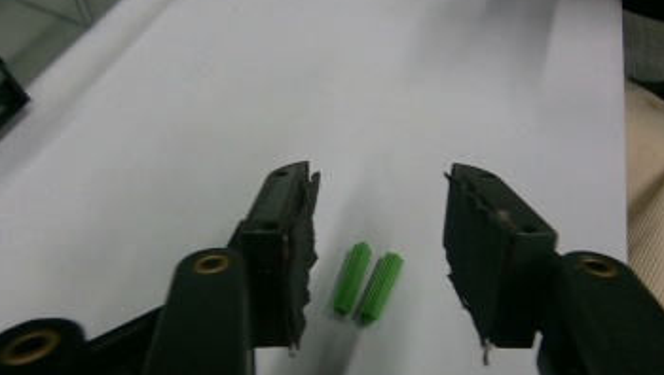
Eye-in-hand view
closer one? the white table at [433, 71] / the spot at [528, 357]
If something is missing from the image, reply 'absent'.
The spot at [528, 357]
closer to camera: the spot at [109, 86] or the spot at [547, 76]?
The spot at [109, 86]
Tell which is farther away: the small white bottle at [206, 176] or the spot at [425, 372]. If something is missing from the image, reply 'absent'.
absent
